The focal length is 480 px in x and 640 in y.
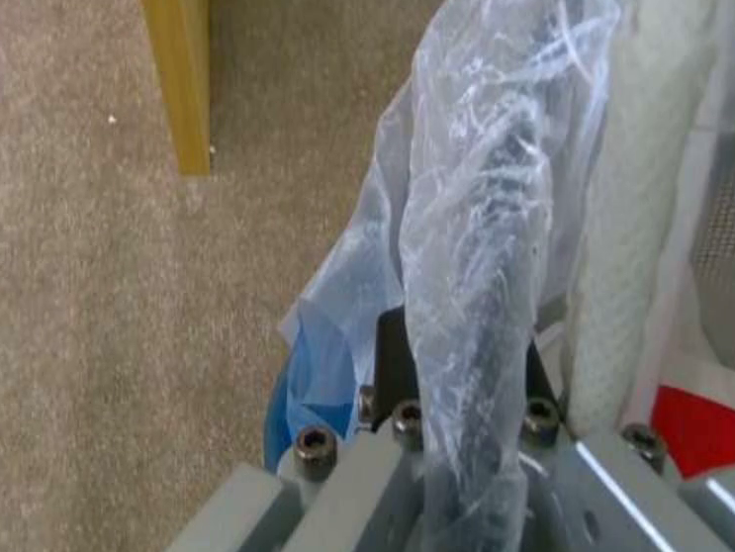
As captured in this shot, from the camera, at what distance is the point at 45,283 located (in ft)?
1.262

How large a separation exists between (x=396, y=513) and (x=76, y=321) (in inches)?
14.47

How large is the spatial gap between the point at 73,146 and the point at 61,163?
14 millimetres

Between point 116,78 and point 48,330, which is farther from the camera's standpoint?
point 116,78

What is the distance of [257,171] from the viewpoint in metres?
0.438

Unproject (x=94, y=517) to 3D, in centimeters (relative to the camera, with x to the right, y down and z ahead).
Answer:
(-18.6, 12.4, 33.5)

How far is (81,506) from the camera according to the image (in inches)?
13.22

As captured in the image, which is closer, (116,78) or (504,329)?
(504,329)

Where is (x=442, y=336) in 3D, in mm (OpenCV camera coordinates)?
(16, 10, 102)

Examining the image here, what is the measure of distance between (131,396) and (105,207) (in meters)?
0.124

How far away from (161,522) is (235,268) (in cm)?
15.3

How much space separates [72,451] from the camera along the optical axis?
0.347 m

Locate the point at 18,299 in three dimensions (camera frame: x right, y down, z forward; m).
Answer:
(-0.262, 0.014, 0.378)

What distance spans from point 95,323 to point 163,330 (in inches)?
1.94

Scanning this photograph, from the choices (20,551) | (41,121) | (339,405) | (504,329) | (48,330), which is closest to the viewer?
(504,329)

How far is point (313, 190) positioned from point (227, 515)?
14.58 inches

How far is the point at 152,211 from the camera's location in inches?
16.42

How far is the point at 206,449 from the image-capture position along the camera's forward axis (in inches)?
14.14

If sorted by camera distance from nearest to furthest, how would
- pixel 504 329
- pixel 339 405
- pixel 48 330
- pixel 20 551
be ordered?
pixel 504 329 < pixel 339 405 < pixel 20 551 < pixel 48 330

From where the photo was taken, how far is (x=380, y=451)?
0.299 feet

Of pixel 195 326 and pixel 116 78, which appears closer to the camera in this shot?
pixel 195 326

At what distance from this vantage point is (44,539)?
32.6 centimetres

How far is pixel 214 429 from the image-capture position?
0.365 meters
